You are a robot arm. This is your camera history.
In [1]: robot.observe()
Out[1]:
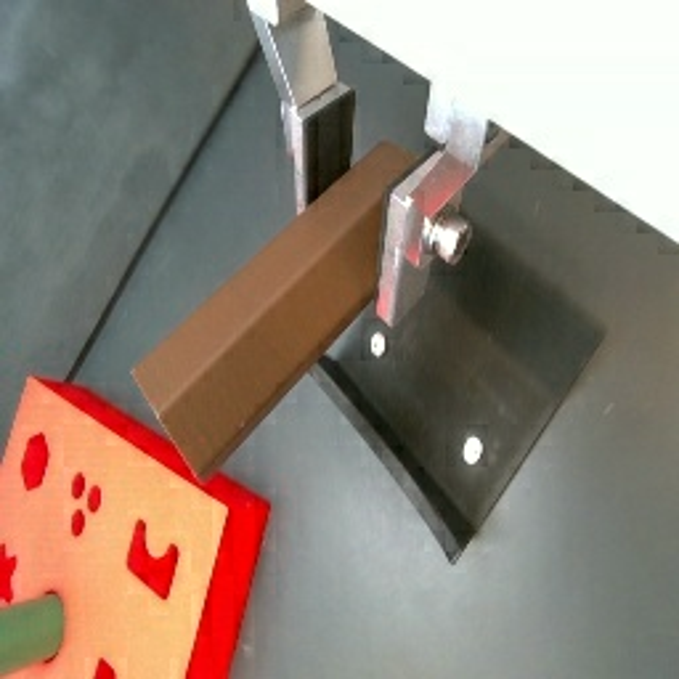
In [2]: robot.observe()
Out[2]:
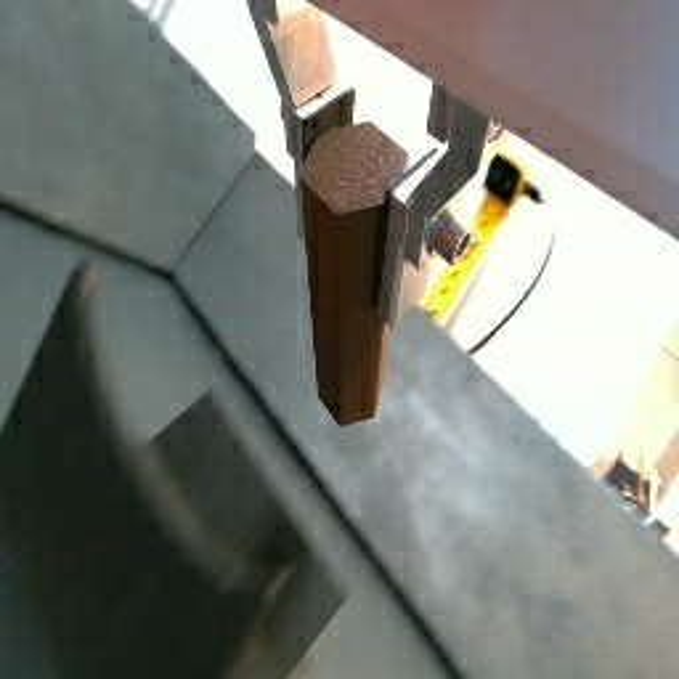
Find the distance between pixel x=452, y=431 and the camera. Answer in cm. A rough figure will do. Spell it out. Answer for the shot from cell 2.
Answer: thirty-nine centimetres
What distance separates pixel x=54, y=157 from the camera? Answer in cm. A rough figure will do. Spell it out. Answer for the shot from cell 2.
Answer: thirty-four centimetres
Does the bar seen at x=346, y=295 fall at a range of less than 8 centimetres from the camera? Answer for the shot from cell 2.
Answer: nope
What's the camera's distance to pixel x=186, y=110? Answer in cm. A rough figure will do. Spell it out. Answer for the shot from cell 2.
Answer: forty-eight centimetres
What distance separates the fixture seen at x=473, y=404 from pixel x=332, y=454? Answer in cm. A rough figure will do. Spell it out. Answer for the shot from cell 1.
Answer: ten centimetres
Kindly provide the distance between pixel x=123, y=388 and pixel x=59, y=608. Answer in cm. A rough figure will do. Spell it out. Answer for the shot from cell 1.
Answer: fourteen centimetres
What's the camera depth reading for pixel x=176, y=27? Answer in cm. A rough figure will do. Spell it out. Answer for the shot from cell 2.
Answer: eighty-five centimetres
